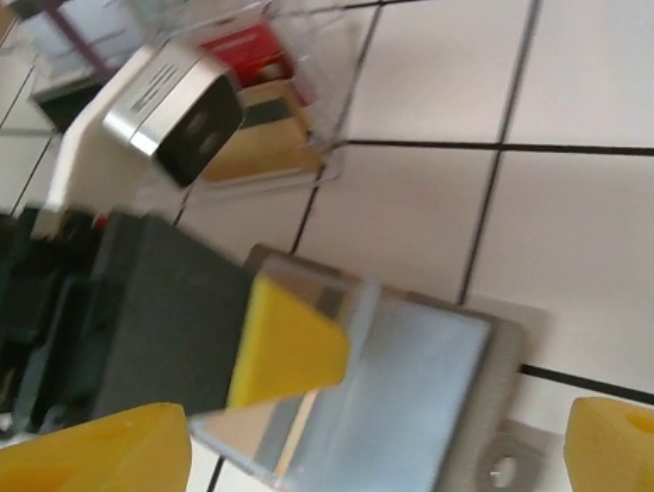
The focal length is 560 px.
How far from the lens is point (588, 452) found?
8.3 cm

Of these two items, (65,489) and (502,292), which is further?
(502,292)

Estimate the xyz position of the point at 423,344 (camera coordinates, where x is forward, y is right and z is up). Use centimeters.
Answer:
(23.0, 4.0, -4.1)

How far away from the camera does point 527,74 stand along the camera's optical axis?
0.265 m

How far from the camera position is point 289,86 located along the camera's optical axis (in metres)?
0.278

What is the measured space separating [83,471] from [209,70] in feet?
0.494

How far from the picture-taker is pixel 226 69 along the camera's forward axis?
19.7 centimetres

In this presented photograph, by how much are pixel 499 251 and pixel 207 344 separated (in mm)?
145

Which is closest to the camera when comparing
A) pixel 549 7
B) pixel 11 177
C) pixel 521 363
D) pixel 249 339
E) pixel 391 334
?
pixel 249 339

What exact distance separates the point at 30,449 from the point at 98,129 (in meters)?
0.134

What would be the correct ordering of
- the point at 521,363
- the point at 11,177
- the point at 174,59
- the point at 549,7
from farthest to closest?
the point at 11,177 > the point at 549,7 > the point at 521,363 > the point at 174,59

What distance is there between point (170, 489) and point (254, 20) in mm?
230

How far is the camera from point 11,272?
0.506 ft

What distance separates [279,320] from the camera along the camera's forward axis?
5.89 inches

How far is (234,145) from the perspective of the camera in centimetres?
31.2

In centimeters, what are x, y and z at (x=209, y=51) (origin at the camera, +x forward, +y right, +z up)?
(28.2, -6.0, 9.9)

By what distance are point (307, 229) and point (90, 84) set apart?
0.515 ft

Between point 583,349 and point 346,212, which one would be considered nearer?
point 583,349

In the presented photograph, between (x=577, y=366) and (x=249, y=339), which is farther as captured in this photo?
(x=577, y=366)

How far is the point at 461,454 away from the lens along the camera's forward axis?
208 mm

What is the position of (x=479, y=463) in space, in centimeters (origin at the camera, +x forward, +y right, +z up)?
(20.4, 5.7, -8.1)

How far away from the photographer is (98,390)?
144 millimetres

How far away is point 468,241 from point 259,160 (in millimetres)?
130
